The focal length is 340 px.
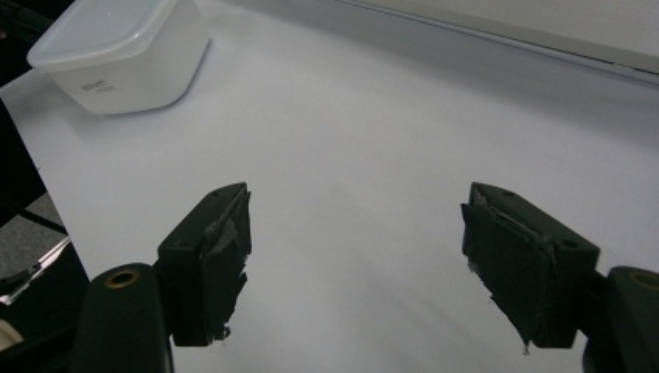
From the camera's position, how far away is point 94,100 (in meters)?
0.286

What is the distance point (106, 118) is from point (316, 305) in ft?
0.873

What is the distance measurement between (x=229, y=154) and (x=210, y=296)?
7.11 inches

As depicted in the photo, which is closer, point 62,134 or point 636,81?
point 636,81

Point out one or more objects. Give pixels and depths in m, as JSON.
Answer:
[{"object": "container", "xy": [120, 50], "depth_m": 0.243}]

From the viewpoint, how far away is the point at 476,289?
0.153 meters

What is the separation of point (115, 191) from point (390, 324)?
21.5 centimetres

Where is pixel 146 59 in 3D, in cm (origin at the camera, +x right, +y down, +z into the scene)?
(-13.8, -9.6, 25.4)

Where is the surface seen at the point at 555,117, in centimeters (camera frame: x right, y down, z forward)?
(13.0, -3.9, 19.2)

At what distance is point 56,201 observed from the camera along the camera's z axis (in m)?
0.257

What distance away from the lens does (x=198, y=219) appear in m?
0.080

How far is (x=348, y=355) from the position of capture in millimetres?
151

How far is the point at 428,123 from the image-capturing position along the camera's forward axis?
21.2 centimetres

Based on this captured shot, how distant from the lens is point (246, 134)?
0.247m

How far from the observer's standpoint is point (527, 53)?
0.223 meters

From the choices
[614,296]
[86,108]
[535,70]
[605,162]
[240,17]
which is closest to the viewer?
[614,296]

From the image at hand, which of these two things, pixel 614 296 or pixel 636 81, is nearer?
pixel 614 296

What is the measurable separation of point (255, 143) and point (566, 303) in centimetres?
20.6
